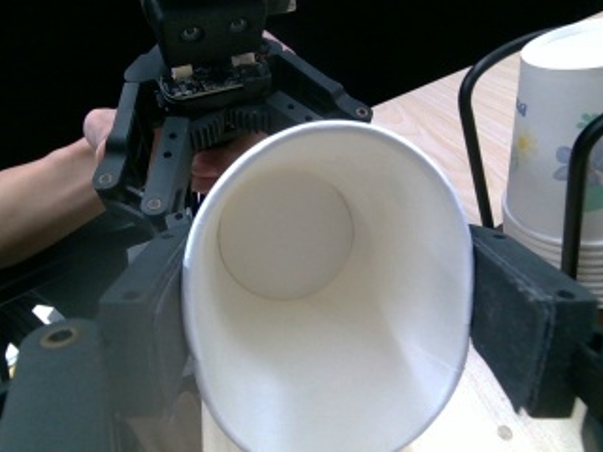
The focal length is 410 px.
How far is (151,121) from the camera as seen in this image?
0.178 m

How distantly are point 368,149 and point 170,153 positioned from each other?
0.096 meters

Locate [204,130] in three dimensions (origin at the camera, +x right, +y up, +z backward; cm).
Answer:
(-4.2, 4.2, -17.8)

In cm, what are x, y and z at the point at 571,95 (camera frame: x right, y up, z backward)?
(10.4, 5.0, -15.8)

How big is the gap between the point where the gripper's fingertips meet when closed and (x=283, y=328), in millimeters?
34

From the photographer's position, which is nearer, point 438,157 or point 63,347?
point 63,347

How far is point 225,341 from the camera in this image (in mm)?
98

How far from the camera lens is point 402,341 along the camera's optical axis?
0.339 feet

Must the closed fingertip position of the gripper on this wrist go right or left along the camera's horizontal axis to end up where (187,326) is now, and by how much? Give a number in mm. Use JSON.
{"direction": "left", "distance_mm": 29}

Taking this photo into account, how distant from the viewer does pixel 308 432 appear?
0.289 feet

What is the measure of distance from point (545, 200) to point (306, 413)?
15.5 centimetres

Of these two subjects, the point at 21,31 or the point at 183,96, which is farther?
the point at 21,31

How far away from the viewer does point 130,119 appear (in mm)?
160

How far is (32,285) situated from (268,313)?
1.111 feet

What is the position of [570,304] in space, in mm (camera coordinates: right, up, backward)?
(42, -12, -65)

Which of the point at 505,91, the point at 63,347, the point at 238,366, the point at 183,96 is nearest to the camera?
the point at 63,347

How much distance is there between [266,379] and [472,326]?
0.049 metres

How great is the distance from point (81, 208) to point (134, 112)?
0.198m

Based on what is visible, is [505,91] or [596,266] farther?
[505,91]

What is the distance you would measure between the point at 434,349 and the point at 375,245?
0.150 feet

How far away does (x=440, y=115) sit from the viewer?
45.1cm

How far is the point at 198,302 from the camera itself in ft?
0.276

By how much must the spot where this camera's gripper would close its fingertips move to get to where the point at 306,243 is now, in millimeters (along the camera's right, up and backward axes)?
(-5, 0, -41)

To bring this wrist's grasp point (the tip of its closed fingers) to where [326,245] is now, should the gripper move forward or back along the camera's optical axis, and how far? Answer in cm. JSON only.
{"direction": "forward", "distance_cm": 4.2}

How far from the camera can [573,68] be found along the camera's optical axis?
15.4 centimetres

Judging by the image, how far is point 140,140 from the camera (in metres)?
0.164

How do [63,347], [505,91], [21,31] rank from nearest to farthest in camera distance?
[63,347] → [505,91] → [21,31]
